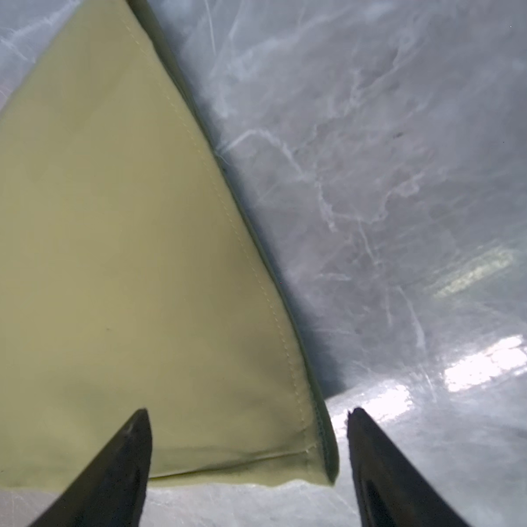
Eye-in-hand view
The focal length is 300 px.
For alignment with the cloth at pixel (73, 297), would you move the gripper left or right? left
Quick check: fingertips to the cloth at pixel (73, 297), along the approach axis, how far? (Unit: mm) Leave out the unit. 94
